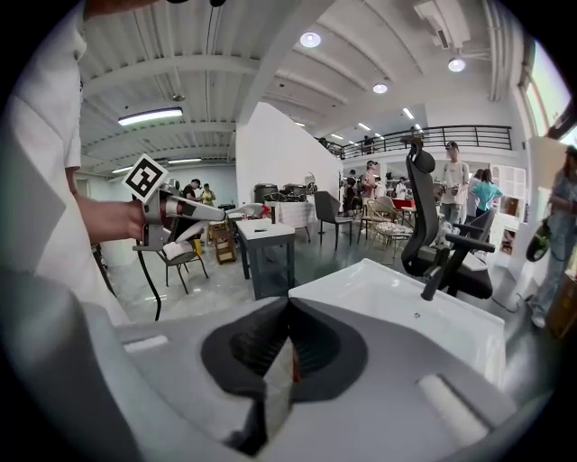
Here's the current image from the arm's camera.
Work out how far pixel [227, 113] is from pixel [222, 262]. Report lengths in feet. 10.4 ft
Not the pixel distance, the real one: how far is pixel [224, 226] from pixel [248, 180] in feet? 3.6 ft
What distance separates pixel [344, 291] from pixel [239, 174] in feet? 9.2 ft
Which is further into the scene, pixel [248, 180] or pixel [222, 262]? pixel [248, 180]
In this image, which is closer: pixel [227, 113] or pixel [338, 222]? pixel [338, 222]
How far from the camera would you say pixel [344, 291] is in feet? 1.4 ft
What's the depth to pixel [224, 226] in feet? 7.4 ft
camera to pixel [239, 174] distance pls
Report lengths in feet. 8.4 ft
